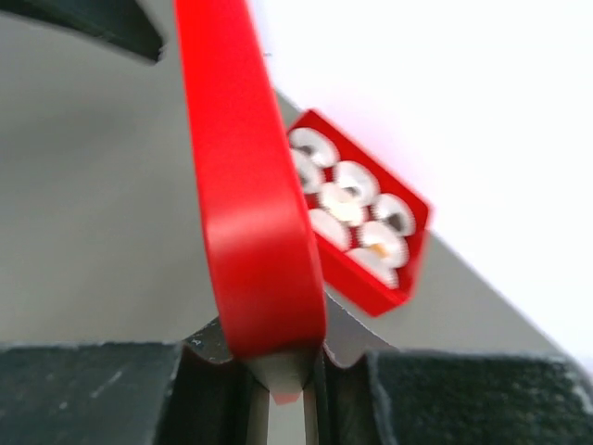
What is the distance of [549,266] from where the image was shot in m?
0.575

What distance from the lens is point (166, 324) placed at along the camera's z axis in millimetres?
345

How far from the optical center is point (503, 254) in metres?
0.602

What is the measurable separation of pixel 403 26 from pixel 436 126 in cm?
14.6

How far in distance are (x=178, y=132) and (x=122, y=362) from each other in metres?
0.481

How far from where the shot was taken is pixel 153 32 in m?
0.141

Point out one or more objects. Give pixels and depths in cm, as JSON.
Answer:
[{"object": "chocolate", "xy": [382, 248], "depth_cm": 51.4}, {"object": "box", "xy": [371, 283], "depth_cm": 43.4}]

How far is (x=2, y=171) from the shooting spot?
343mm

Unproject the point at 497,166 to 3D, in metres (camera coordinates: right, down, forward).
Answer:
(0.293, -0.086, 0.526)

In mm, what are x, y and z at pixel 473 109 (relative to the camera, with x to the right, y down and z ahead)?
(244, -160, 497)

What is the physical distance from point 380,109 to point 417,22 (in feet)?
0.422

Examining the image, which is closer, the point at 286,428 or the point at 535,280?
the point at 286,428

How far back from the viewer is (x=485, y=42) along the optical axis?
44.5 centimetres

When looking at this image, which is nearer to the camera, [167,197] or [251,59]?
[251,59]

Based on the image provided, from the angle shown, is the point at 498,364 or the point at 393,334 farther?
the point at 393,334

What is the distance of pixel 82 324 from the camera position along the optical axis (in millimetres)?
312

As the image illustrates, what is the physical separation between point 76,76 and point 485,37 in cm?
50.5

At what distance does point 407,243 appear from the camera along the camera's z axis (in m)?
0.550
